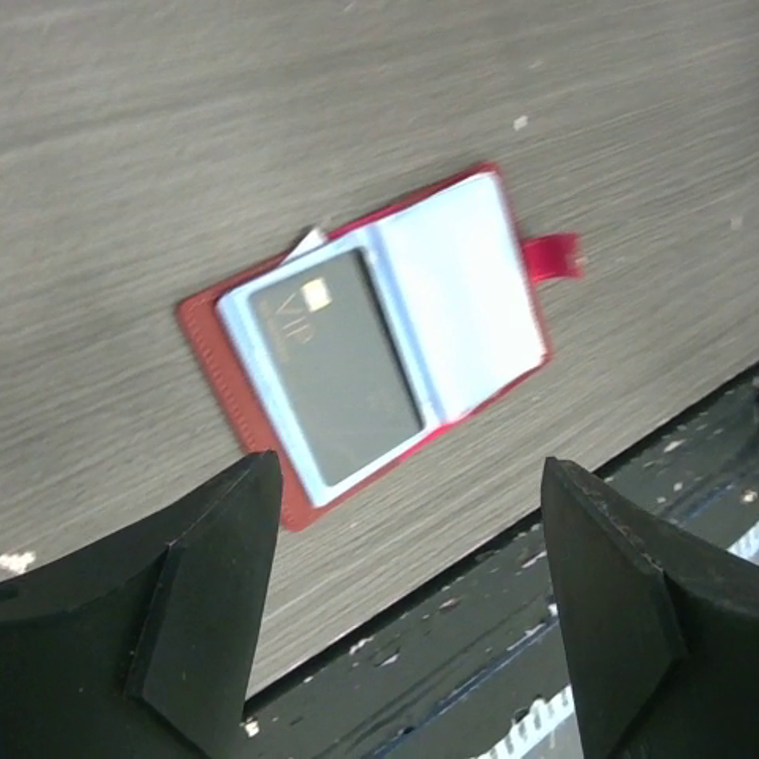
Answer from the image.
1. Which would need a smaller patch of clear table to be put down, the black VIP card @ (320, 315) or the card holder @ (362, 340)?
The black VIP card.
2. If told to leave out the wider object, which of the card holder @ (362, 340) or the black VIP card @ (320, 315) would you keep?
The black VIP card.
